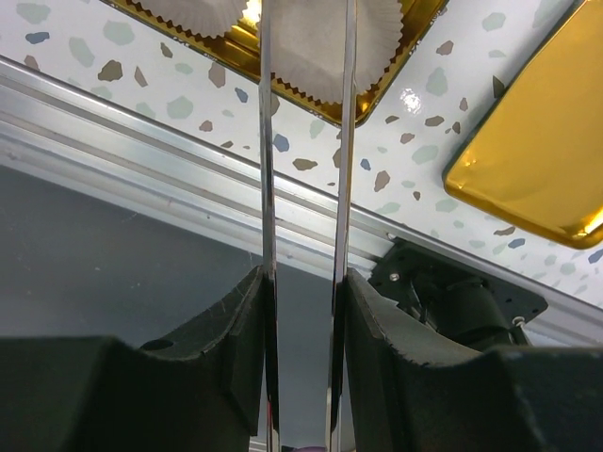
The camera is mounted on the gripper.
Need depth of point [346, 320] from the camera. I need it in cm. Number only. 12.3
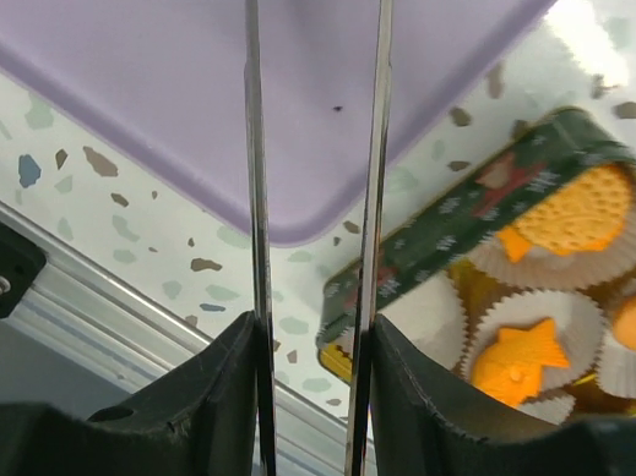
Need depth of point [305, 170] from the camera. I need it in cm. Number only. 24.7
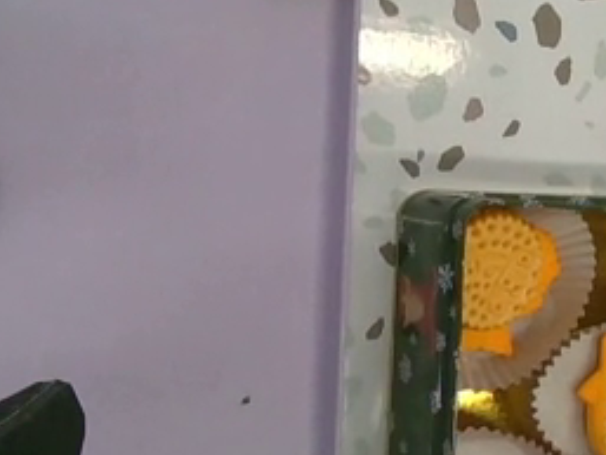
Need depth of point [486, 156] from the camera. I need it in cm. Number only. 38.8
